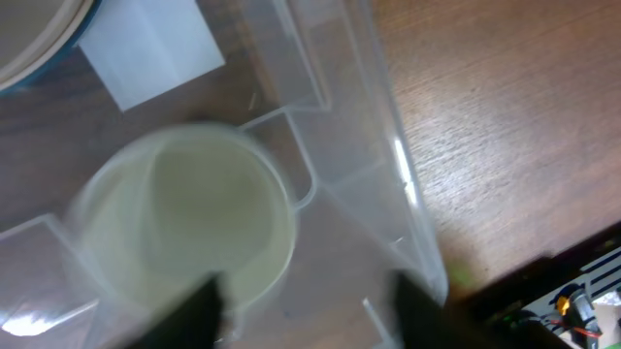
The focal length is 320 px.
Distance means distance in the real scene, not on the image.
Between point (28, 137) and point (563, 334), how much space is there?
507mm

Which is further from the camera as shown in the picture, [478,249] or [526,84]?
[478,249]

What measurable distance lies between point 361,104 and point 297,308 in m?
0.186

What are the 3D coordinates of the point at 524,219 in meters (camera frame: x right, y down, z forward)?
(0.218, 0.045, 0.318)

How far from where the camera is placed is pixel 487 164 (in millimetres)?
286

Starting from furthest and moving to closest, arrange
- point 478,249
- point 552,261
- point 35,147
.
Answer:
1. point 552,261
2. point 478,249
3. point 35,147

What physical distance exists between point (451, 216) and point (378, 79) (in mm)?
149

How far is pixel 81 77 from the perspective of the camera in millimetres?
190

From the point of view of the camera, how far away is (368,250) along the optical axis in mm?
282

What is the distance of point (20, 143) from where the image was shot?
0.636 feet

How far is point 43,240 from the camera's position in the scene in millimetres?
214

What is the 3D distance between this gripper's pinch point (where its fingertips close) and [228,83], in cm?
16.1

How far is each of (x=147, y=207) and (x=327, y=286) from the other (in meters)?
0.164

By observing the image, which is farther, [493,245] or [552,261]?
[552,261]

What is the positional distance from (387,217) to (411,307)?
20.3cm

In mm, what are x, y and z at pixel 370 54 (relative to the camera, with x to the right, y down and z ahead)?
(43, -88, 230)

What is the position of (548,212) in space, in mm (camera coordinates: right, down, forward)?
(247, 39, 324)

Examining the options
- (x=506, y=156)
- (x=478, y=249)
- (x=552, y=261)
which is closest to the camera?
(x=506, y=156)

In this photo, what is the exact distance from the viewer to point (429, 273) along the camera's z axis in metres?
0.309

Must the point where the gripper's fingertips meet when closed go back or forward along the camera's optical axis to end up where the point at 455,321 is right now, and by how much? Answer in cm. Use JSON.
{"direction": "back", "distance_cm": 3.3}

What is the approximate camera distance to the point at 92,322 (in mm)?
239

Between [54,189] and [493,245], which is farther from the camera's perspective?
[493,245]

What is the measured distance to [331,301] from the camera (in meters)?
0.289

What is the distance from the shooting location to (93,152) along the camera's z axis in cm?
20.5

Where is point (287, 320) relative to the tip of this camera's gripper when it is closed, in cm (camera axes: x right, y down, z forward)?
(-2.0, 9.7, 18.8)

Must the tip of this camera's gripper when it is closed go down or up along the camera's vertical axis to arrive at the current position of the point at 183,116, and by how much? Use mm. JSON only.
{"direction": "up", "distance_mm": 73}

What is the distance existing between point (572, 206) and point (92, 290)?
0.454 meters
